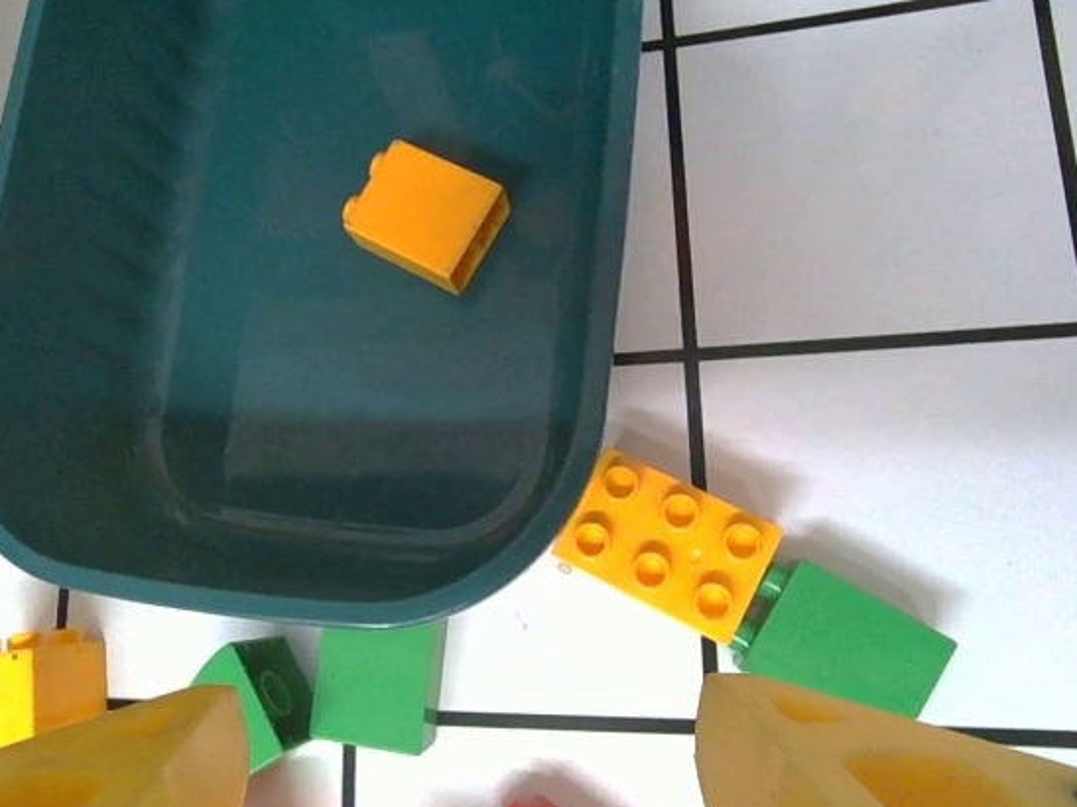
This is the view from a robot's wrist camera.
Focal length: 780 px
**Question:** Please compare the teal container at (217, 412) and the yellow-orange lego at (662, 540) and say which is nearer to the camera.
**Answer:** The yellow-orange lego.

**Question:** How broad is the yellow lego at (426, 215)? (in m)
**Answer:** 0.041 m.

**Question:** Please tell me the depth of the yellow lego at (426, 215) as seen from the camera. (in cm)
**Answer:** 22.7 cm.

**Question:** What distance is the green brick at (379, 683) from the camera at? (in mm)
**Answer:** 207 mm.

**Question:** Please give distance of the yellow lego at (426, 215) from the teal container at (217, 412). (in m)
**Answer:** 0.090 m.

